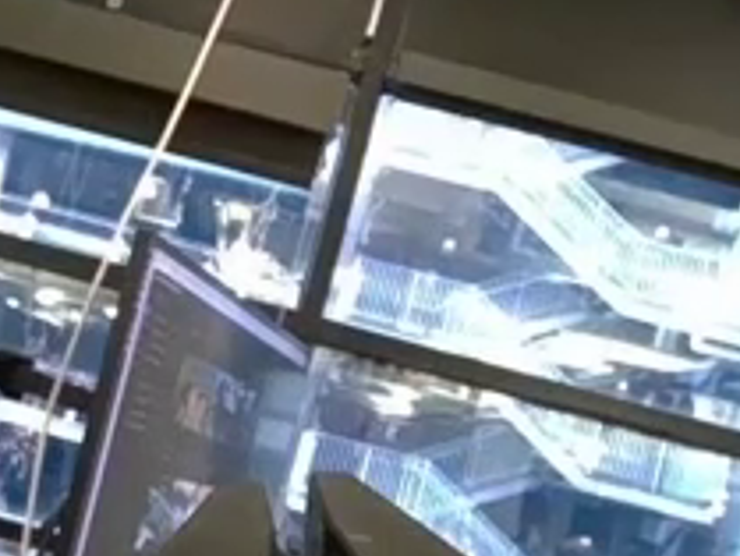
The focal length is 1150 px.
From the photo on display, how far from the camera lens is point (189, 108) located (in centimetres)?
338.9

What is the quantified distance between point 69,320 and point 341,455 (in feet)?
2.94

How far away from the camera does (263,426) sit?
1.50 m

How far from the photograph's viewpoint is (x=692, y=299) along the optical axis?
3.56m

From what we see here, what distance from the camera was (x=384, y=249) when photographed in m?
3.44

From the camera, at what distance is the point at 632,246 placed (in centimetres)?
354.3

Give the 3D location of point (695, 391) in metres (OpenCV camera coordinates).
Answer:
(0.935, 0.338, 3.542)

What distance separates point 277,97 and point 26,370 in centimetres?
209.6

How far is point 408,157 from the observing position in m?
3.47

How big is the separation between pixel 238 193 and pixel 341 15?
0.59m

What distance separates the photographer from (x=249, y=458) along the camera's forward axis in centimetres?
145.4

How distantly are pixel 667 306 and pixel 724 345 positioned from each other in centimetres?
20.2

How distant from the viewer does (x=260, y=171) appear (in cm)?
340.5

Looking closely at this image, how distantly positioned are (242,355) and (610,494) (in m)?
2.35

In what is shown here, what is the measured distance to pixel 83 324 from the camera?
304.9cm

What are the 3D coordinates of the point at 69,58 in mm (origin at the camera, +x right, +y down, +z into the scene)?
(-858, -625, 3199)

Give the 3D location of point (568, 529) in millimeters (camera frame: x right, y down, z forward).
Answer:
(568, 743, 3473)

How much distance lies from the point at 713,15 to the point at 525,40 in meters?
0.54
